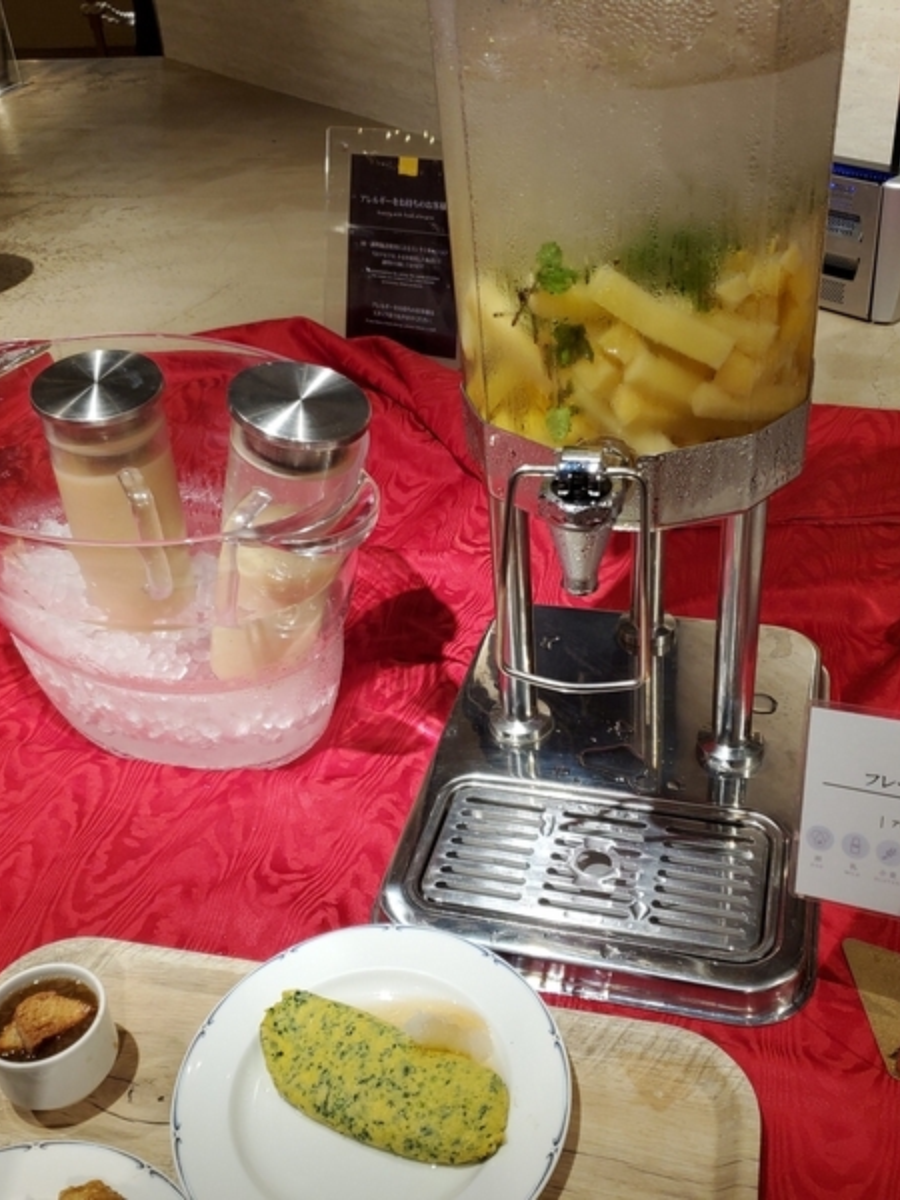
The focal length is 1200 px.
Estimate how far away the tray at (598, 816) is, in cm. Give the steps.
Edge pixels: (372, 914), (818, 914)
True size: about 30.0 cm
Apparent size = 818 - 372 = 446 px
Depth = focal length * true size / apparent size = 1200 * 30.0 / 446 = 80.7 cm
